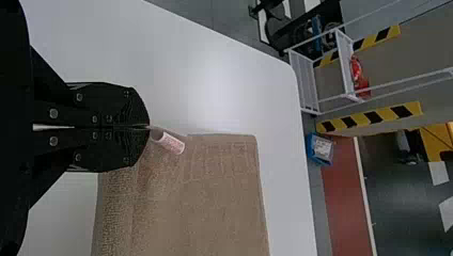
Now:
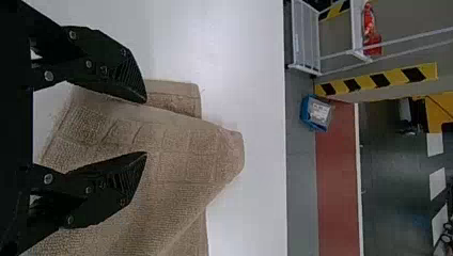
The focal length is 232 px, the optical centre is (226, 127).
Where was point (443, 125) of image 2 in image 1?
[442, 154]
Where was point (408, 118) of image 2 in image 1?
[407, 149]
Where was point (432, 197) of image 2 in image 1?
[446, 228]
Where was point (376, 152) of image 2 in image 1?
[381, 183]
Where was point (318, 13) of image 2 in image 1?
[312, 62]
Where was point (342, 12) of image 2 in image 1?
[332, 60]
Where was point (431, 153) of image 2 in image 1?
[436, 181]
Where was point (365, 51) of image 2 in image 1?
[357, 94]
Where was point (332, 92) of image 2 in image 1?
[332, 128]
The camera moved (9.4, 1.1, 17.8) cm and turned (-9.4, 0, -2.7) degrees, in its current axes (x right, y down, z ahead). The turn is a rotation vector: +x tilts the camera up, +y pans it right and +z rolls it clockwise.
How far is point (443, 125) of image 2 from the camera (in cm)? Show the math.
Same point in image 1: (442, 154)
Lens distortion: small
Without the rotation = (442, 154) rotated by (9.4, 0, 2.7) degrees = (439, 126)
Parallax in x = 439 - 443 = -4 px, too small to triangulate
Estimated depth ≈ 328.0 cm
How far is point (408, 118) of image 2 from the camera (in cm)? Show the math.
Same point in image 1: (407, 149)
Lens distortion: small
Without the rotation = (407, 149) rotated by (9.4, 0, 2.7) degrees = (406, 119)
Parallax in x = 406 - 408 = -2 px, too small to triangulate
Estimated depth ≈ 397.2 cm
